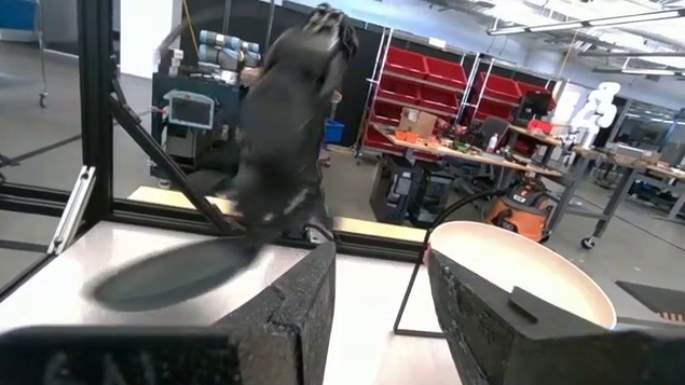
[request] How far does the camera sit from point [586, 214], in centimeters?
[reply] 311.4 cm
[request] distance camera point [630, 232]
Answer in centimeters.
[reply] 386.5 cm
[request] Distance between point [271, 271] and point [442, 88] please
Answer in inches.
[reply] 137.8 in
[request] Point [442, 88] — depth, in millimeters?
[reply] 3653 mm
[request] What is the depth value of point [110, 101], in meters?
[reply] 0.542 m
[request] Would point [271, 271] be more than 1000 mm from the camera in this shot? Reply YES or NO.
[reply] NO
